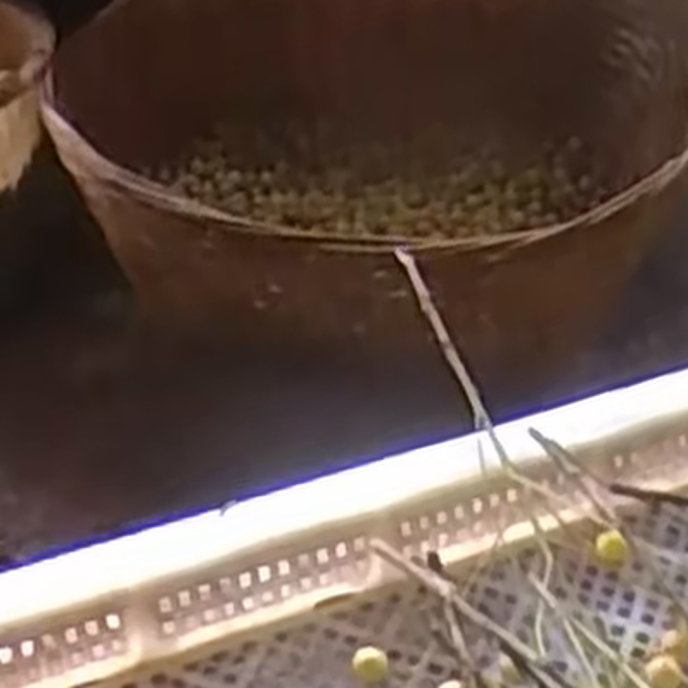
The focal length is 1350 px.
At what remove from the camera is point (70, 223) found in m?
1.048

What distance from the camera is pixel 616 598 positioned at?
19.92 inches

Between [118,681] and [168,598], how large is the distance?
1.32 inches

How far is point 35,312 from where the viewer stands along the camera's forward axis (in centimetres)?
108.8

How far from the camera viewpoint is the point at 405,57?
49.11 inches

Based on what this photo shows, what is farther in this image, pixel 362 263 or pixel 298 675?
pixel 362 263

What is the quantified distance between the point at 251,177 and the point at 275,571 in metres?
0.683

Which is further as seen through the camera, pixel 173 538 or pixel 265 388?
pixel 265 388

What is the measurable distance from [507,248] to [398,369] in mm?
235

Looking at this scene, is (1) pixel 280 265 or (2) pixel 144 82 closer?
(1) pixel 280 265

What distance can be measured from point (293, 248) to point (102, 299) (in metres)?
0.270

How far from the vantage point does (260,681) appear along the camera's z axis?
48.3 cm

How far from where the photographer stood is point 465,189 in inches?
45.09

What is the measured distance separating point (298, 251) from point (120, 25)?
0.409m

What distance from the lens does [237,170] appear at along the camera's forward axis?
3.746 feet

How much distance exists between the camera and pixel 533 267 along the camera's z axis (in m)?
0.895

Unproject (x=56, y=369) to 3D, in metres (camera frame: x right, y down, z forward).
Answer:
(-0.237, 0.021, 1.109)

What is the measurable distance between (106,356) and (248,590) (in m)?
0.630

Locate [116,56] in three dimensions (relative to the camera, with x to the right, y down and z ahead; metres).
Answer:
(-0.202, -0.255, 1.193)

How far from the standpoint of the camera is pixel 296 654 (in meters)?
0.493

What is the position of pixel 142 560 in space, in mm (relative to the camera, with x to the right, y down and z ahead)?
(-72, 77, 481)

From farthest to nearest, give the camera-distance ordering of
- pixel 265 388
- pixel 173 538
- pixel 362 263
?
pixel 265 388
pixel 362 263
pixel 173 538

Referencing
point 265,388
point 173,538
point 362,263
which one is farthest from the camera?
point 265,388
